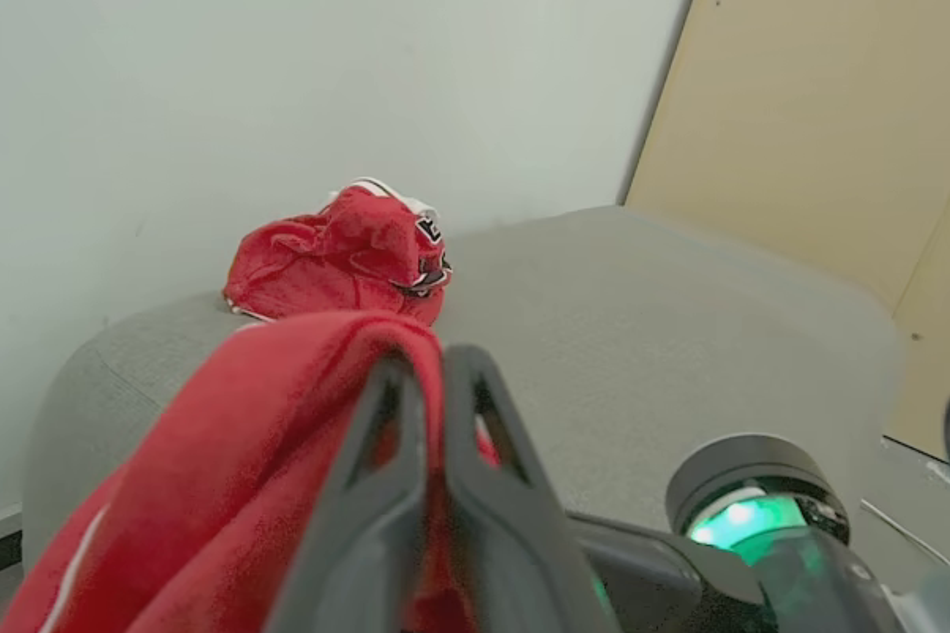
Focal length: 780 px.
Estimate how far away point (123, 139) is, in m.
0.693
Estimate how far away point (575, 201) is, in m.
1.598
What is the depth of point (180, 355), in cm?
56.6
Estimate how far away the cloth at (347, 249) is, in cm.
61.9
